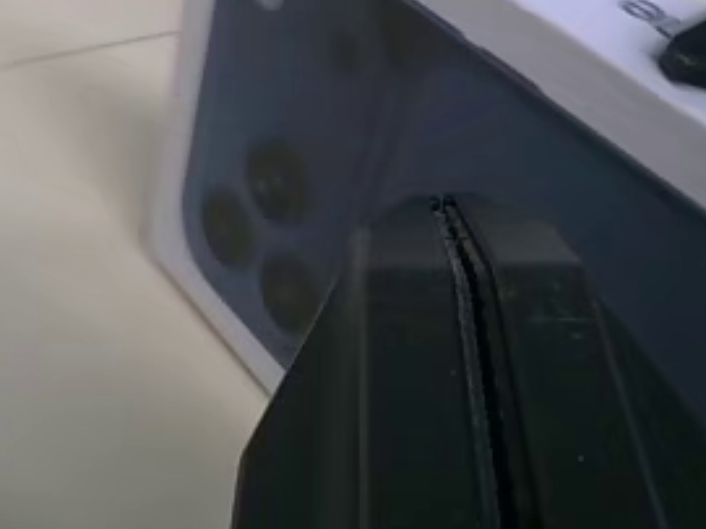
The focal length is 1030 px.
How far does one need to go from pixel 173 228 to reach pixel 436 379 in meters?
0.137

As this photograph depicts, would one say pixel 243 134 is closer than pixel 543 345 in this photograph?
No

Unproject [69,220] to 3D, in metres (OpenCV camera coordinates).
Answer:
(-0.058, -0.009, 0.211)

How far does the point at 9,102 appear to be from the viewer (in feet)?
0.780

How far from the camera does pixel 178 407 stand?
0.180 metres

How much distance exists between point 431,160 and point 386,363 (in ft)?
0.266

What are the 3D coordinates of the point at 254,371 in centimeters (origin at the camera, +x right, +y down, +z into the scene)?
(-1.8, 1.9, 18.9)

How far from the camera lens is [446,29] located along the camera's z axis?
0.136 m

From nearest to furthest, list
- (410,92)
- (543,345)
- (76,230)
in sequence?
(543,345) → (410,92) → (76,230)

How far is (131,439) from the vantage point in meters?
0.172

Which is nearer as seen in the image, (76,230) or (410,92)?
(410,92)

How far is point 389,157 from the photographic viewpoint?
0.150 m

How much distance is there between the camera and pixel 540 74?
12.6 centimetres

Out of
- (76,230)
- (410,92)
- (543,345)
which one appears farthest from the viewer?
(76,230)

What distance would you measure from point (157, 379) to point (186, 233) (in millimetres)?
27

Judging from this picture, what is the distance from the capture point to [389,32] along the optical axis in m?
0.144

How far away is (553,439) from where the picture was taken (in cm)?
6.4

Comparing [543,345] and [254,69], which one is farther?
[254,69]

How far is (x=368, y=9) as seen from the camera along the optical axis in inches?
5.73

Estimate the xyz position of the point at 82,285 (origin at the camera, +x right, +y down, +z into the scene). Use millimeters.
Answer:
(-51, 4, 197)

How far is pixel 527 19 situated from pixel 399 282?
0.063m

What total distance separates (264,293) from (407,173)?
0.143 feet

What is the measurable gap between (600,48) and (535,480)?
2.82 inches
